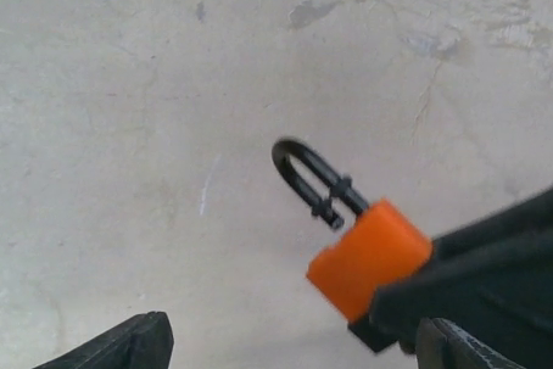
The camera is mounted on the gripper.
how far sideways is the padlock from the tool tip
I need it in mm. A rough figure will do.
right by 28 mm
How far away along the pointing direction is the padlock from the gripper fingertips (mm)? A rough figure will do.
around 36 mm
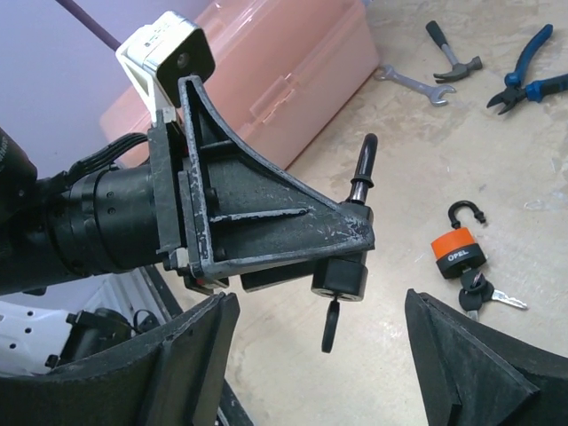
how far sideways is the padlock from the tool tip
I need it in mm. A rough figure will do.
right by 136 mm
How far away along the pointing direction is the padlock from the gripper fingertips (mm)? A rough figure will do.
around 158 mm
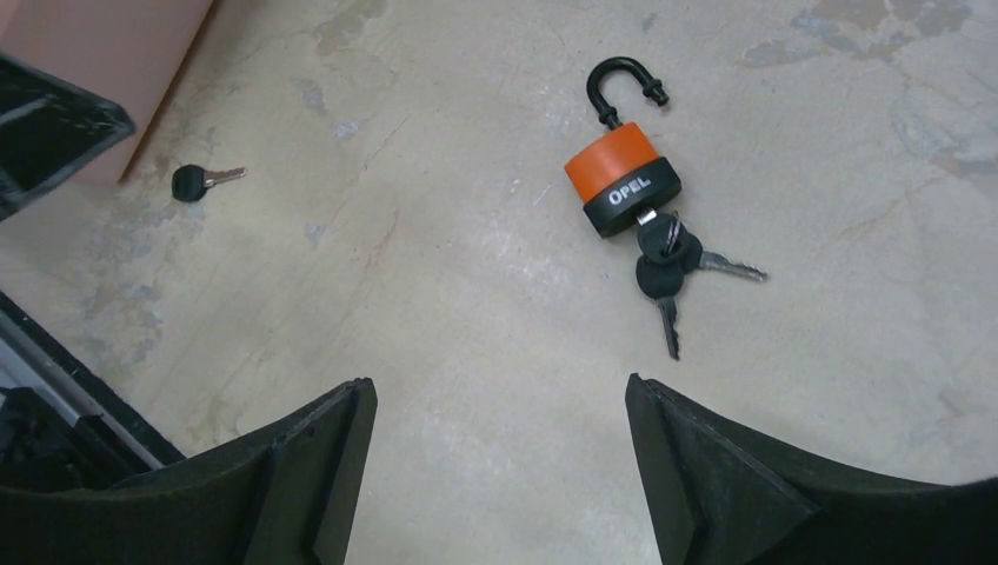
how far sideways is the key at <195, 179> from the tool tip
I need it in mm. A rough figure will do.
left by 220 mm
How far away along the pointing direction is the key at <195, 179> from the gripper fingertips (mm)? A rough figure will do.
around 223 mm
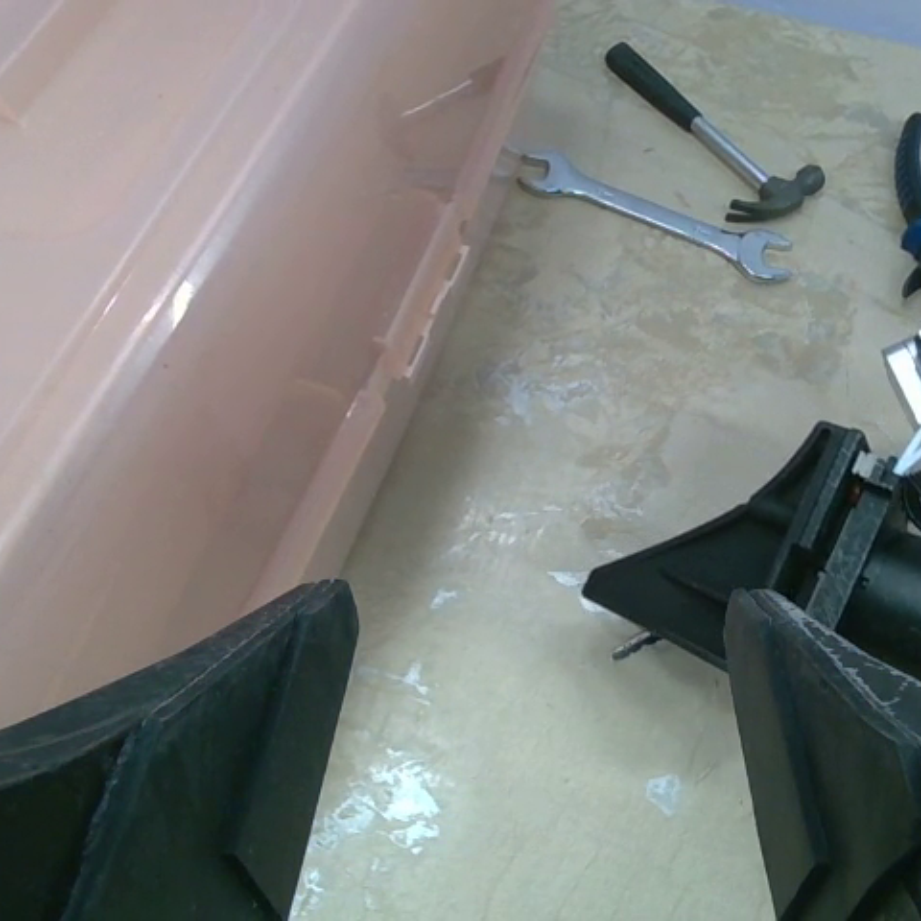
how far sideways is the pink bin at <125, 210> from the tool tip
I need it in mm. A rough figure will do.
left by 111 mm
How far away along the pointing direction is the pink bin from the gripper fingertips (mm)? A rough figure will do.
around 112 mm
